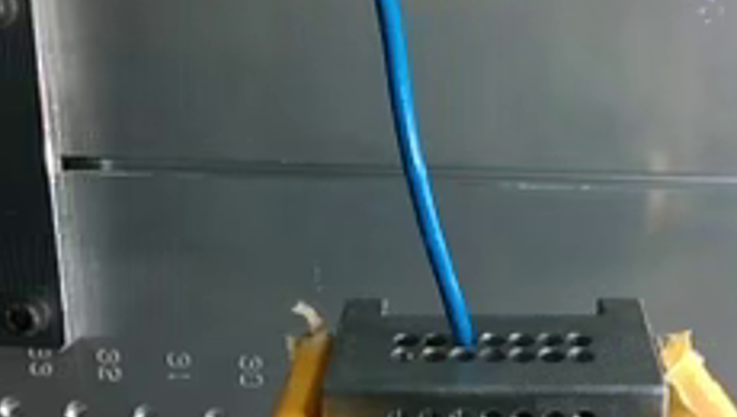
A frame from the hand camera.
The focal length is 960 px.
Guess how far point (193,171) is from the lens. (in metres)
It's about 0.255m away.

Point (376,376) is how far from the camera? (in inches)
About 4.6in from the camera.

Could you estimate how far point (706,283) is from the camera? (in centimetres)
22.9cm.

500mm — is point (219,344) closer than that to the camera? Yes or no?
Yes

